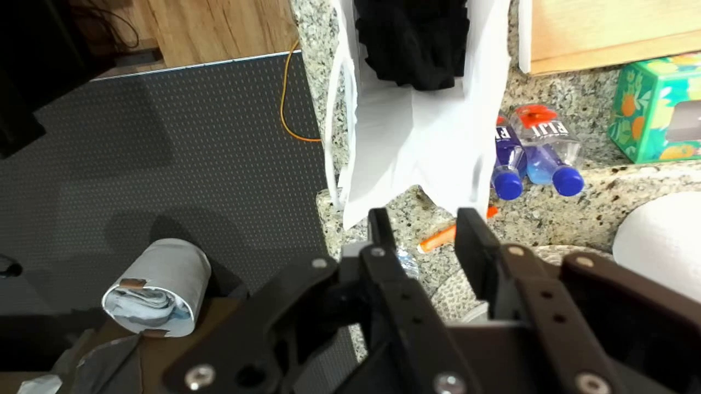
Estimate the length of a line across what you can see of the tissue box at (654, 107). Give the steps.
True size ≈ 13.0 cm
Edge pixels: (654, 59), (654, 161)
Size in pixels = 161 - 59 = 102 px
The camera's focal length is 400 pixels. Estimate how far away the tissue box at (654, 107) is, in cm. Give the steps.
Distance = focal length · true size / size in pixels = 400 · 13.0 / 102 = 51.0 cm
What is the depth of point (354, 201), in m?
0.318
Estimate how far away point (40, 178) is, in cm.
186.0
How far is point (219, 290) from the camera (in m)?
2.207
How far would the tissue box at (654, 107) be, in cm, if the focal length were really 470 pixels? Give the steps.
Distance = focal length · true size / size in pixels = 470 · 13.0 / 102 = 59.9 cm
